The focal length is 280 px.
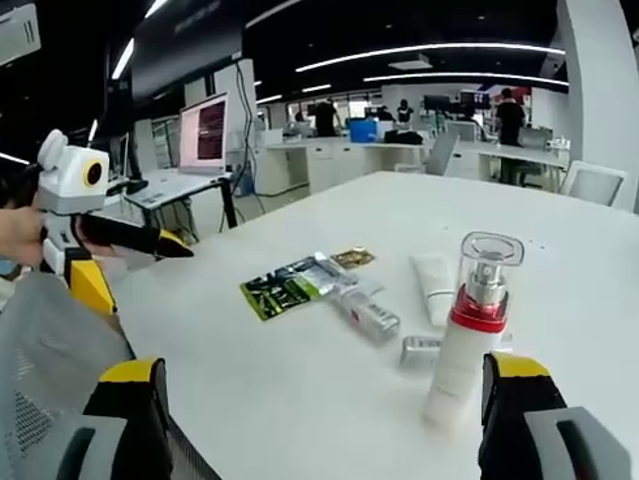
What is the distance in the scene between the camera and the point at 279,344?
313 mm

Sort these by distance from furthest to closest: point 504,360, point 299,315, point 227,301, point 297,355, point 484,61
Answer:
1. point 484,61
2. point 227,301
3. point 299,315
4. point 297,355
5. point 504,360

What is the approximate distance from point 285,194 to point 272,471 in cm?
386.3

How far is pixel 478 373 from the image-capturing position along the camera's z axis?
15.0cm

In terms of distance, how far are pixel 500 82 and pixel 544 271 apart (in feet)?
19.80

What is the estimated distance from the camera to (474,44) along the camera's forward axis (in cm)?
319.5

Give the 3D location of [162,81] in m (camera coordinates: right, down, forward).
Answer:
(-0.508, -0.509, 0.670)

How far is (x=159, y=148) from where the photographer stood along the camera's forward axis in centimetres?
417.8

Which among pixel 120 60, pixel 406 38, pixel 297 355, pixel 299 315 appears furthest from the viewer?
pixel 406 38

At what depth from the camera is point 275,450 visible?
0.18 meters

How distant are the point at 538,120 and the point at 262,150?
5430 millimetres

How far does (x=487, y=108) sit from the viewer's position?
12.695ft

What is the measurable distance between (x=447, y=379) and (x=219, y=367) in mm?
243

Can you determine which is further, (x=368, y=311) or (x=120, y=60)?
(x=120, y=60)

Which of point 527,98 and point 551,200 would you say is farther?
point 527,98

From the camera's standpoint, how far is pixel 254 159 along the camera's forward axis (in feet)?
12.72

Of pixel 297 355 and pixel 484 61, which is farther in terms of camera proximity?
pixel 484 61

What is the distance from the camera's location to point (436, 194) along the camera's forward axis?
81.9 cm

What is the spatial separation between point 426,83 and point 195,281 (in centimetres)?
602.5

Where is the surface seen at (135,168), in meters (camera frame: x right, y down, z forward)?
(-1.070, -0.415, 1.308)

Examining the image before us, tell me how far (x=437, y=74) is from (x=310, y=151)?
12.630 ft

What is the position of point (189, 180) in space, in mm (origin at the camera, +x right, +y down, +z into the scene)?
(-398, -182, 762)

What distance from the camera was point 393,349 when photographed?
0.28 meters
